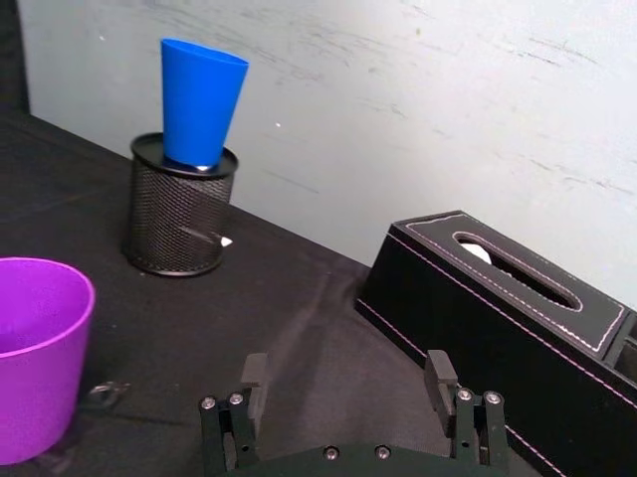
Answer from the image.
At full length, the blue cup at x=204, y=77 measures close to 9.4 cm.
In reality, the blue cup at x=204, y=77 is 5.0 cm wide.
